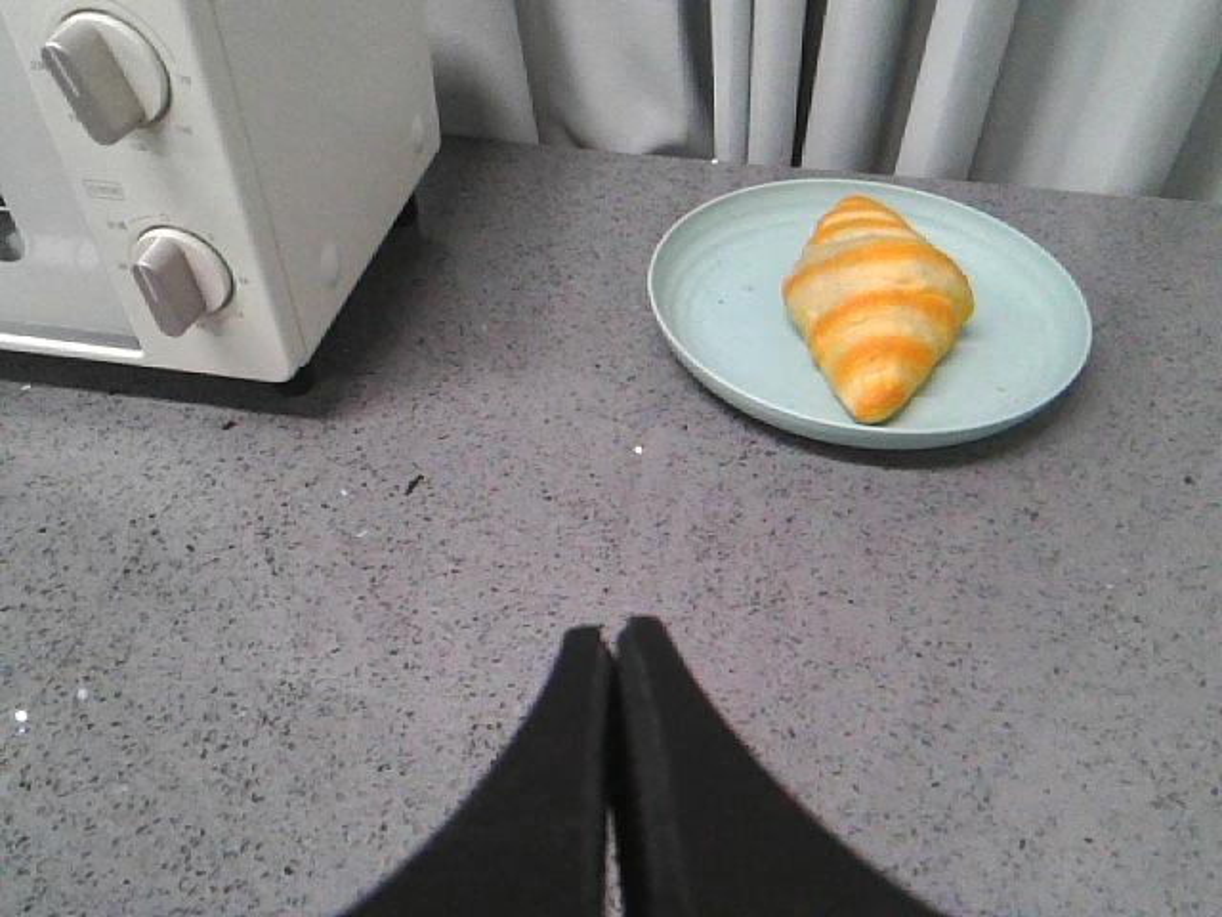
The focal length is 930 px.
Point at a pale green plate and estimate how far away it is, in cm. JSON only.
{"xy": [726, 306], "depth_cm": 47.0}
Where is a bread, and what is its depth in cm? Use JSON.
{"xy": [879, 302], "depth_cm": 40.8}
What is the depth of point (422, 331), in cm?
45.7
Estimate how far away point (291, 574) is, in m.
0.349
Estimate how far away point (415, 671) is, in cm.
32.0
